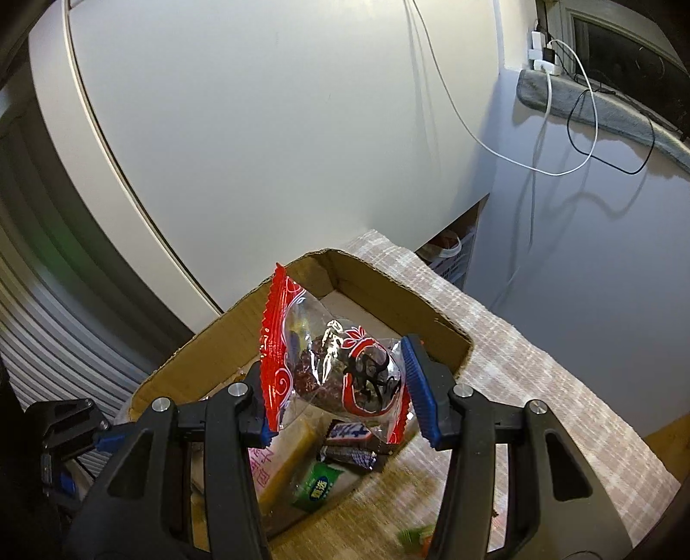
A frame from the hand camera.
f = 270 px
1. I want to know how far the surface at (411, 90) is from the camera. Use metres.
That's 0.279 metres.
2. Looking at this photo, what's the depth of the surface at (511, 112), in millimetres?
Approximately 397 millimetres.
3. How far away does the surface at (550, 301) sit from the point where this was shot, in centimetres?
Looks like 56.6 centimetres.
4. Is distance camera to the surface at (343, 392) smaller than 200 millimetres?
yes
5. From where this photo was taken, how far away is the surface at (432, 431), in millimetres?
That's 65 millimetres.
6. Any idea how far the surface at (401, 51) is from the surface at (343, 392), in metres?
Around 0.351 metres, point to point.
